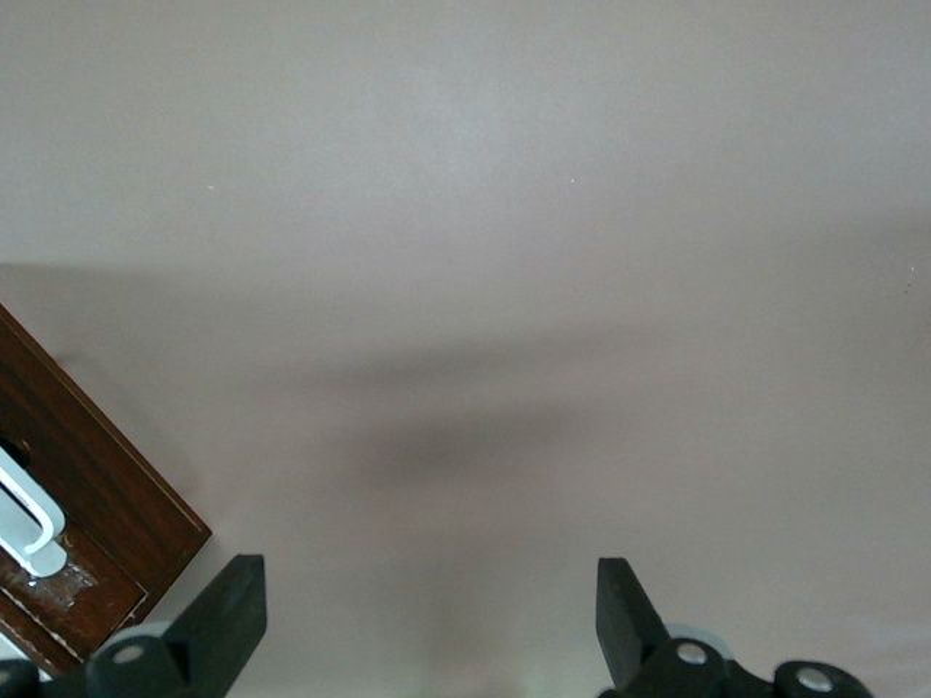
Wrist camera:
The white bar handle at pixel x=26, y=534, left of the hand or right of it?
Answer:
left
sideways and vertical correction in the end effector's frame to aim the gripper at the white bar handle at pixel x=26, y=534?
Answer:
left 311mm / down 118mm
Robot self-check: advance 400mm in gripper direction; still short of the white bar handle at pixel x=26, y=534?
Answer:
no
